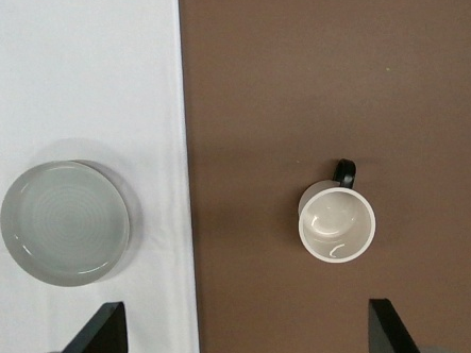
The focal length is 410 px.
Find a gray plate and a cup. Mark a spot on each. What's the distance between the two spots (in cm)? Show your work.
Gray plate: at (65, 224), depth ~ 59.5 cm
Cup: at (337, 220), depth ~ 58.7 cm
Gap in the image plane ~ 39.4 cm
Depth gap = 59.5 - 58.7 = 0.8 cm
Distance = sqrt(gap in the image plane**2 + depth gap**2) = sqrt(39.4**2 + 0.8**2) = 39.4 cm
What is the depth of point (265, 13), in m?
0.560
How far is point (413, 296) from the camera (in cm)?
60.5
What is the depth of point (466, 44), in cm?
56.0
